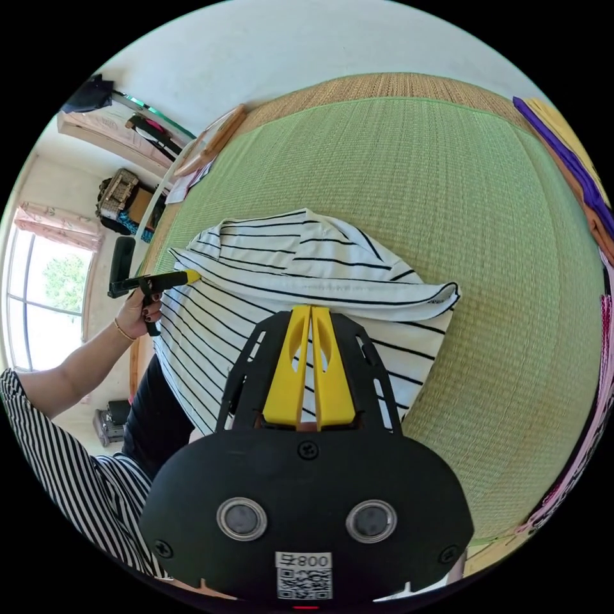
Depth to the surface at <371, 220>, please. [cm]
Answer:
Approximately 19.2 cm
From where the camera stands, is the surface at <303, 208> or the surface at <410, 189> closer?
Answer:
The surface at <410, 189>
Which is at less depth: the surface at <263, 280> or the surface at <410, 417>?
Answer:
The surface at <410, 417>
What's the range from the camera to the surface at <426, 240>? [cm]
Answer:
Approximately 16.1 cm
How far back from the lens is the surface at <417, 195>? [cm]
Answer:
Approximately 16.9 cm
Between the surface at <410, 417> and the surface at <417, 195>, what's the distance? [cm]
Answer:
Approximately 24.9 cm
